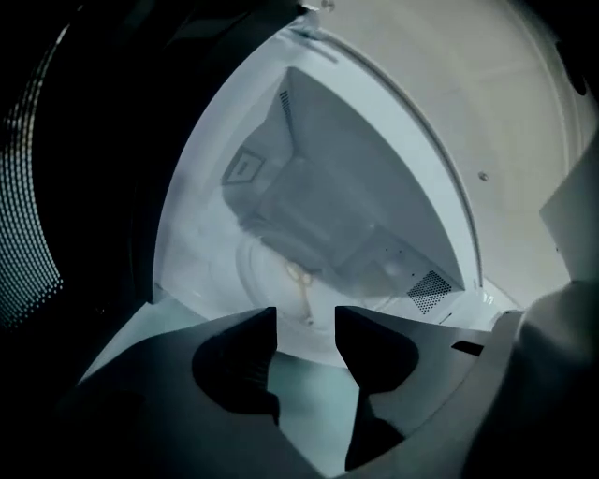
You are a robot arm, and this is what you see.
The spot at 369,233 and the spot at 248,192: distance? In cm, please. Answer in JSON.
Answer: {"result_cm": 28.9}
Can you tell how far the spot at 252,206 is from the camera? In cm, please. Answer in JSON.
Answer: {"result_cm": 27.6}
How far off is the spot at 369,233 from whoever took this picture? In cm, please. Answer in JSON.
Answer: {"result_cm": 33.4}
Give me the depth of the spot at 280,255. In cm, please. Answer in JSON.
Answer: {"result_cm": 24.2}
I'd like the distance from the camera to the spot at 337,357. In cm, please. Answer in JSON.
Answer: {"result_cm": 14.9}
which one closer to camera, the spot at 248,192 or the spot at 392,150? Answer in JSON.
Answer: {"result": "spot at 392,150"}
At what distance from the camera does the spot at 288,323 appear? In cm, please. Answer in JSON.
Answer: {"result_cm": 15.2}
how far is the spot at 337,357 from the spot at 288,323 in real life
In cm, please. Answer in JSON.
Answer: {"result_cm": 8.3}
